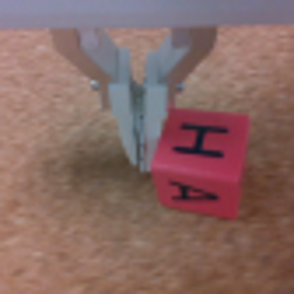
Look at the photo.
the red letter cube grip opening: 1.3in
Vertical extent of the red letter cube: 1.6in
